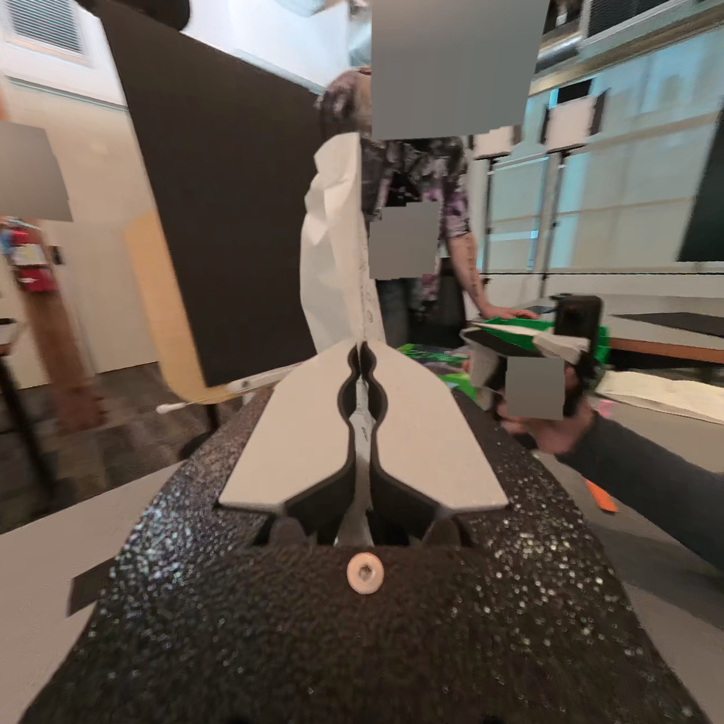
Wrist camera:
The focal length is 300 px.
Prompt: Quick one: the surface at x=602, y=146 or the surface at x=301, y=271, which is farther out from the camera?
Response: surface at x=602, y=146

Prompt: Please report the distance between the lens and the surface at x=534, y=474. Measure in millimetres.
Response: 70

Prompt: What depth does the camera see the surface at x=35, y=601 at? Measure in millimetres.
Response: 299

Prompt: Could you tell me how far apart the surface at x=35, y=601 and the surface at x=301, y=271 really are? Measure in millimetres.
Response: 435

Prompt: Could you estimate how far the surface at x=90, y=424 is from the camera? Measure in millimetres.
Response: 1965

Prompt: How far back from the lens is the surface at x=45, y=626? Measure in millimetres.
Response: 278

